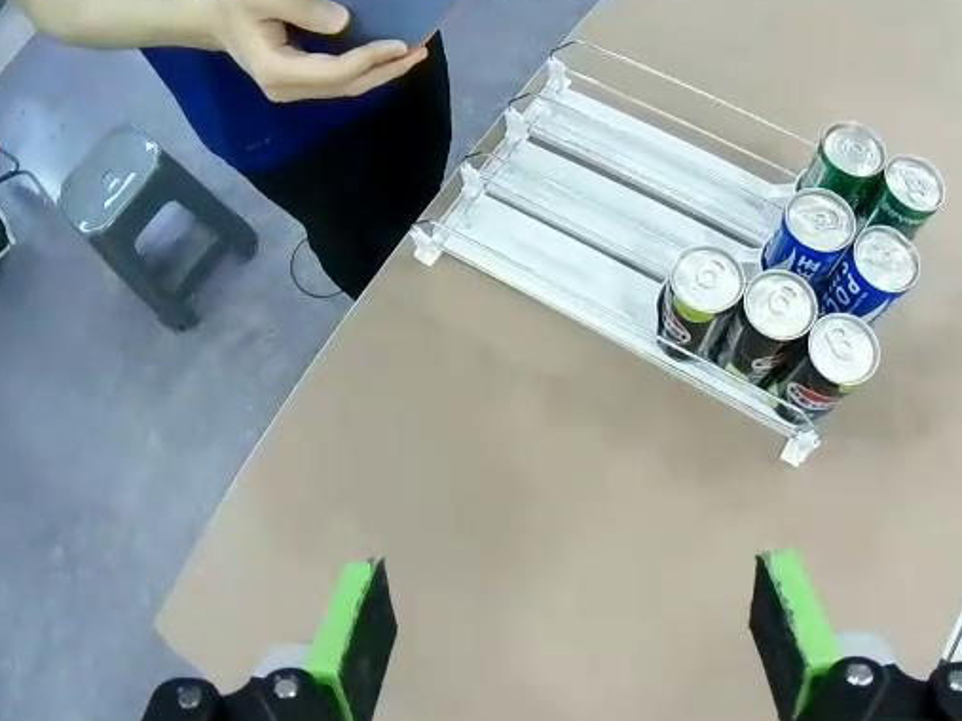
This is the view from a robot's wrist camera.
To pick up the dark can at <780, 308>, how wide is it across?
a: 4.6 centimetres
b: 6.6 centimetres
a
